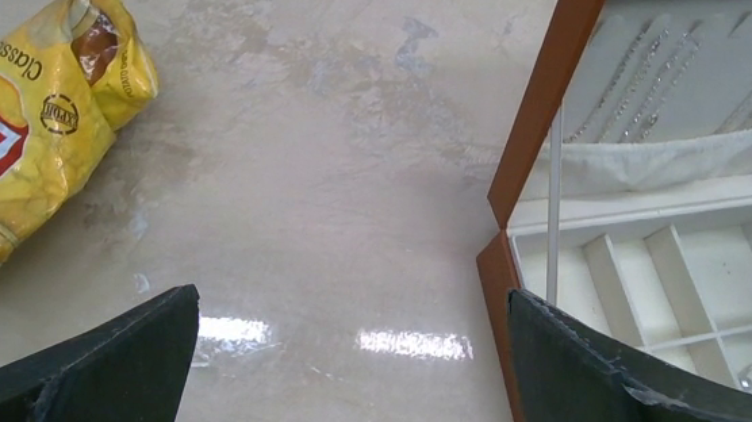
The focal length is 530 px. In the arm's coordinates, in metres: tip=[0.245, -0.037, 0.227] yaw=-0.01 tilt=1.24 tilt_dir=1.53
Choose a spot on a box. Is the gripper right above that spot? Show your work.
Box: at (651, 168)
Spot straight below the gripper: (332, 377)
Gap right in the image ≈ 0.200 m
Gap up in the image ≈ 0.124 m
Image right, in the arm's axes = (cos(yaw), sin(yaw)) = (cos(-0.01), sin(-0.01)) = (1.000, -0.010)
Image up, in the arm's axes = (-sin(yaw), cos(yaw)) = (0.010, 1.000)
Move = gap right × image right + gap up × image up = 0.200 × (1.000, -0.010) + 0.124 × (0.010, 1.000) = (0.201, 0.122) m
New position = tip + move = (0.245, -0.037) + (0.201, 0.122) = (0.446, 0.085) m
Distance to move = √(0.201² + 0.122²) = 0.235 m
Lined up (within 0.02 m)? 0.235 ≥ 0.02, so no
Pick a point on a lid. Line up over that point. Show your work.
Lid: at (672, 45)
Spot straight below the gripper: (332, 377)
Gap right in the image ≈ 0.163 m
Gap up in the image ≈ 0.147 m
Image right, in the arm's axes = (cos(yaw), sin(yaw)) = (cos(-0.01), sin(-0.01)) = (1.000, -0.010)
Image up, in the arm's axes = (-sin(yaw), cos(yaw)) = (0.010, 1.000)
Move = gap right × image right + gap up × image up = 0.163 × (1.000, -0.010) + 0.147 × (0.010, 1.000) = (0.164, 0.145) m
New position = tip + move = (0.245, -0.037) + (0.164, 0.145) = (0.409, 0.108) m
Distance to move = √(0.164² + 0.145²) = 0.219 m
Lined up to begin with (within 0.02 m)? 0.219 ≥ 0.02, so no
